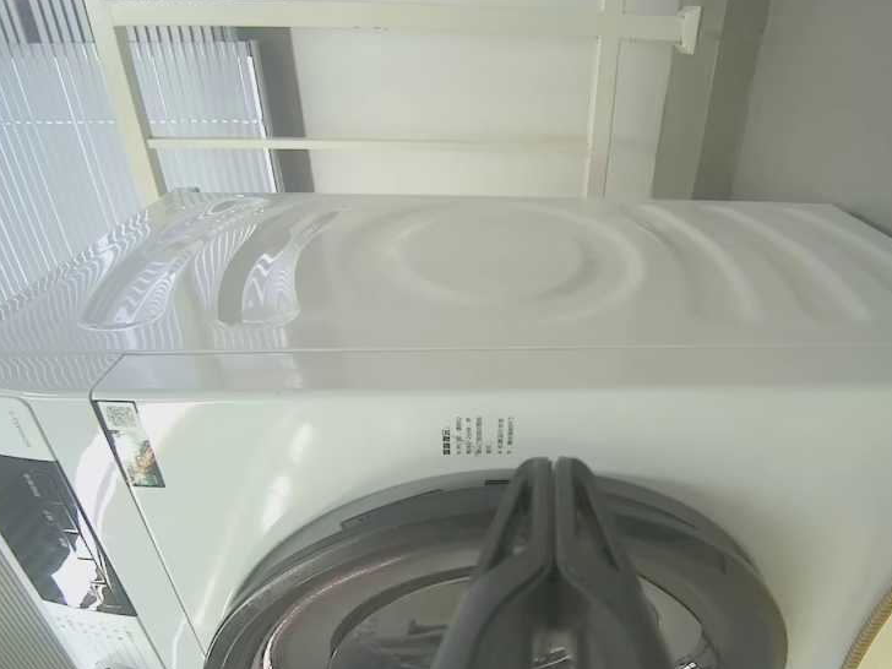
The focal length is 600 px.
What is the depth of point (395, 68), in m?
1.177
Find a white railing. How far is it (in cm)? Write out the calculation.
Position in the image: (605, 25)
Edges: (102, 69), (616, 69)
Apparent size = 616 - 102 = 514 px
Real size ≈ 90.2 cm
Distance from the camera = focal length × real size / apparent size = 600 × 90.2 / 514 = 105.3 cm
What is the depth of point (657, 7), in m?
1.167
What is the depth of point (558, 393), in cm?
38.8
